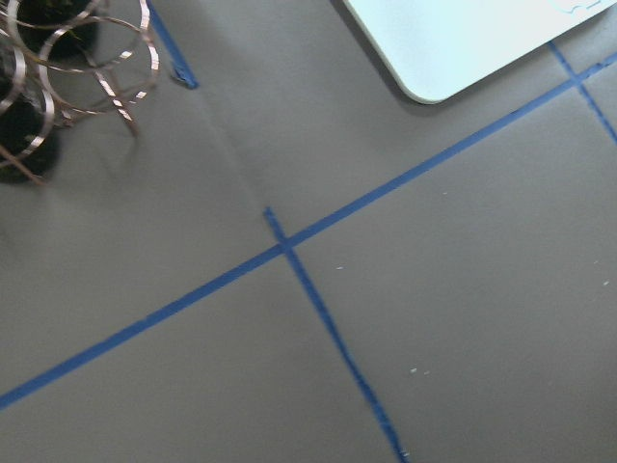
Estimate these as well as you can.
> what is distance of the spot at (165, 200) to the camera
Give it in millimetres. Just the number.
397
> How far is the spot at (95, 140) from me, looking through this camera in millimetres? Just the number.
396
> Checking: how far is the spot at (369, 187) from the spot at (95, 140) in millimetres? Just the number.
255
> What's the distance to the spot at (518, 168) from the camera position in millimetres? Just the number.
485
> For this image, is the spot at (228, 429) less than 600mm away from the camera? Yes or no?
yes
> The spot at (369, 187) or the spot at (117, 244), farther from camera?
spot at (369, 187)
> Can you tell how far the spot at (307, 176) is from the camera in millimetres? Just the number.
431
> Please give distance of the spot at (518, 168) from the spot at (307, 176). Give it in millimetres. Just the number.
235
